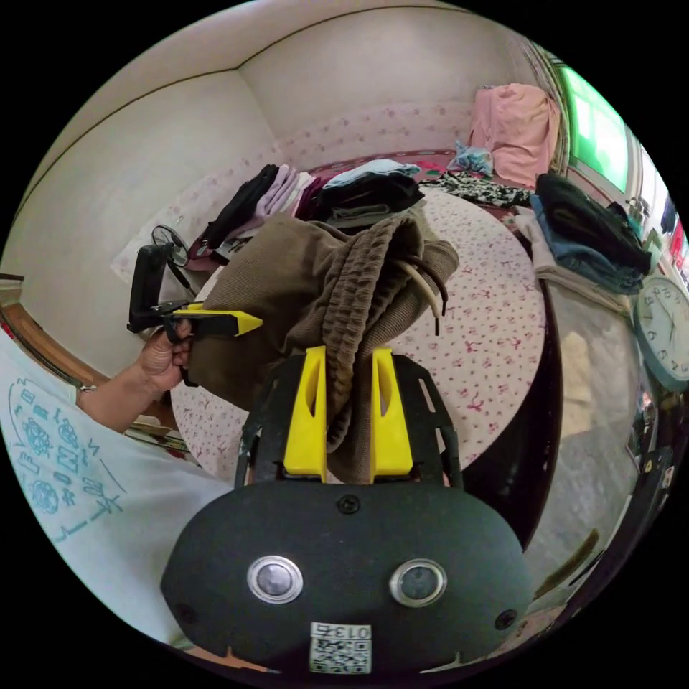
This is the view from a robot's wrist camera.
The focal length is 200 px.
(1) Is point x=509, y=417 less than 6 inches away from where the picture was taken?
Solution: No
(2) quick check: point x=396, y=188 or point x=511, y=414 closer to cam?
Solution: point x=511, y=414
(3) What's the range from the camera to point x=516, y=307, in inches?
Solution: 12.9
